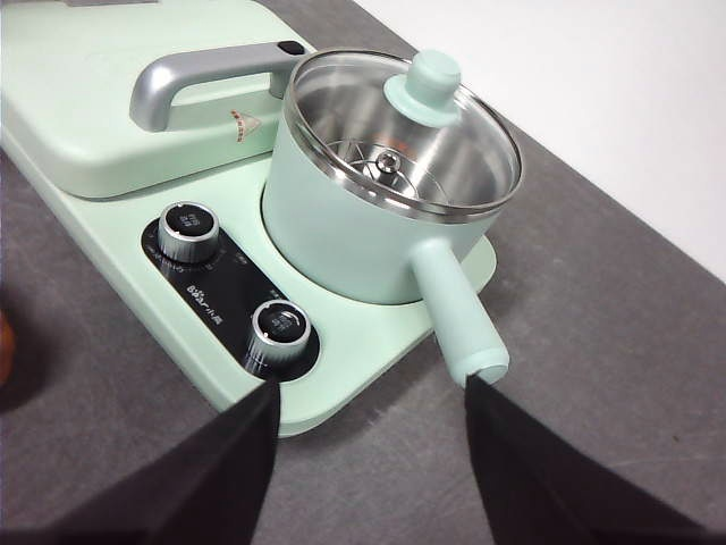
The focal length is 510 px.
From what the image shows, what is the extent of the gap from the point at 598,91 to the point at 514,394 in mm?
434

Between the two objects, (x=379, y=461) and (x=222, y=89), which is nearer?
(x=379, y=461)

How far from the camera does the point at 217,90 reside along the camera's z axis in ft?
1.164

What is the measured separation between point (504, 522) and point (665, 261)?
609 millimetres

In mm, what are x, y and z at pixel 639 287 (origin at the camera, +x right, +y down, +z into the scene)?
(289, 18, 556)

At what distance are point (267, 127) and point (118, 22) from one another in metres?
0.141

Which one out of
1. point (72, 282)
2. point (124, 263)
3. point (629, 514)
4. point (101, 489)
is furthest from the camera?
point (72, 282)

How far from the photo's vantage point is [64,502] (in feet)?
0.842

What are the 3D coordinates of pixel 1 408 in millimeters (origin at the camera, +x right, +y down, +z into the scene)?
(-199, 74, 275)

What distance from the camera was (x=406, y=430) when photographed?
34.9cm

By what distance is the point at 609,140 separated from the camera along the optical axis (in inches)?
25.67

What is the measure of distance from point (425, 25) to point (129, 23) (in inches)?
18.99

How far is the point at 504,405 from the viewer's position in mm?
103

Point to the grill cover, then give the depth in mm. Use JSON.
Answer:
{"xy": [81, 102], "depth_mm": 315}

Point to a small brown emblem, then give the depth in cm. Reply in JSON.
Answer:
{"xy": [243, 124], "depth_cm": 36.1}

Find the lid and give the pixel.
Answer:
(403, 134)

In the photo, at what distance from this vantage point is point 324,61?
334 millimetres

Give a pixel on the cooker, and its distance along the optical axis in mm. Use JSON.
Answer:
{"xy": [374, 340], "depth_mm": 319}

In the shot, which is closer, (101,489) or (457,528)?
(101,489)

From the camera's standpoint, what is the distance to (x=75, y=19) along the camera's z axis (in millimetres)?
371

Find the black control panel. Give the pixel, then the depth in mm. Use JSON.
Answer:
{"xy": [221, 296], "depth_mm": 299}

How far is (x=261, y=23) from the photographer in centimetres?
46.4
